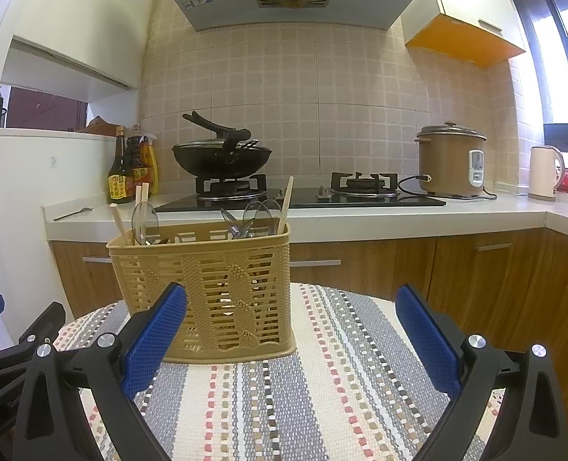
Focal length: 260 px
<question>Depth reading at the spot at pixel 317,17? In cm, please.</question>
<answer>Roughly 84 cm.</answer>
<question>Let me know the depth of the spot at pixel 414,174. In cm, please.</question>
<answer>Roughly 104 cm.</answer>
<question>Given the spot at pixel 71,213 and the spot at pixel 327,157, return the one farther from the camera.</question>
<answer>The spot at pixel 327,157.</answer>
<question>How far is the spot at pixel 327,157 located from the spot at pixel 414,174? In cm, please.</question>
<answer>Roughly 41 cm.</answer>
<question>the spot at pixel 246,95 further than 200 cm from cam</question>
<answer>No.</answer>
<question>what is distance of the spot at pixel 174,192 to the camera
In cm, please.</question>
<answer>Roughly 106 cm.</answer>
